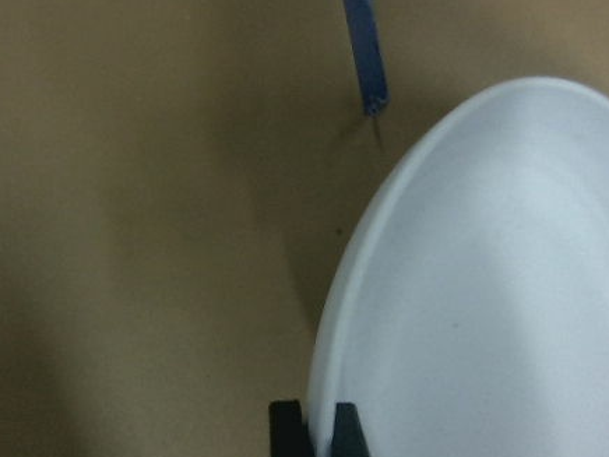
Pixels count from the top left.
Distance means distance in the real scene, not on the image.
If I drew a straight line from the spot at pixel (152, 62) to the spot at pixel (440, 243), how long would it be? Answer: 10.5 cm
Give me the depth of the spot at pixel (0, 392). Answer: 19.8 cm
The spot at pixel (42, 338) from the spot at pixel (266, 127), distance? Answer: 9.8 cm
